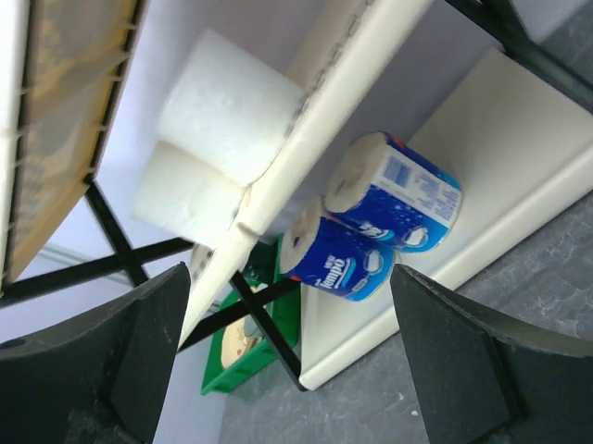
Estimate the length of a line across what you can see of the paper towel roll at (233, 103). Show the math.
Actual size ≈ 10.3 cm
Endpoints: (201, 159), (259, 60)
Apparent size = √((259 - 201)² + (159 - 60)²) = 115 px
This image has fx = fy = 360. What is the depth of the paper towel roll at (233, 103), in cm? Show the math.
Depth = focal length · actual size / apparent size = 360 · 10.3 / 115 = 32.2 cm
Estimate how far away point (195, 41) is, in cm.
48.8
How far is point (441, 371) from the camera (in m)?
0.101
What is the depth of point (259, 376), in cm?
72.6
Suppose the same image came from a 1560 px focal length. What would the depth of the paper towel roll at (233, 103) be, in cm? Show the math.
Depth = focal length · actual size / apparent size = 1560 · 10.3 / 115 = 139.7 cm
